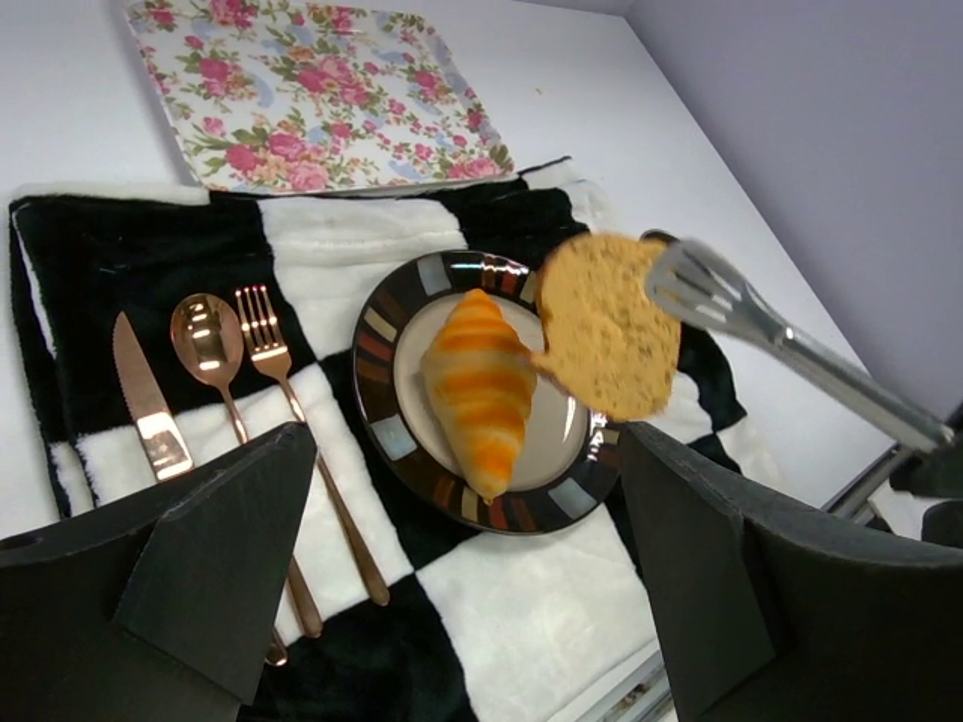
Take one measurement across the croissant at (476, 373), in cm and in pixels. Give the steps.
Physical size ~ 10.9 cm
Endpoints: (450, 316), (517, 459)
Size in pixels = sqrt((517 - 450)**2 + (459 - 316)**2) = 158 px
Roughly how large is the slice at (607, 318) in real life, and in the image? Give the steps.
Physical size ~ 10.7 cm
Endpoints: (601, 411), (613, 234)
Size in pixels = sqrt((613 - 601)**2 + (411 - 234)**2) = 177 px
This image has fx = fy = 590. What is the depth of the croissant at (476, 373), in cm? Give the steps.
Depth = focal length * physical size / size in pixels = 590 * 10.9 / 158 = 40.7 cm
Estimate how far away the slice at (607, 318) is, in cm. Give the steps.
Depth = focal length * physical size / size in pixels = 590 * 10.7 / 177 = 35.7 cm
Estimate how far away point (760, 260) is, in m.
0.721
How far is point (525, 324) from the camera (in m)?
0.472
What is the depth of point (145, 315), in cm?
34.3
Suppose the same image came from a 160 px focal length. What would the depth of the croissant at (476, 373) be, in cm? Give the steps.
Depth = focal length * physical size / size in pixels = 160 * 10.9 / 158 = 11.0 cm
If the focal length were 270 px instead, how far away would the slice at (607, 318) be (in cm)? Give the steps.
Depth = focal length * physical size / size in pixels = 270 * 10.7 / 177 = 16.3 cm
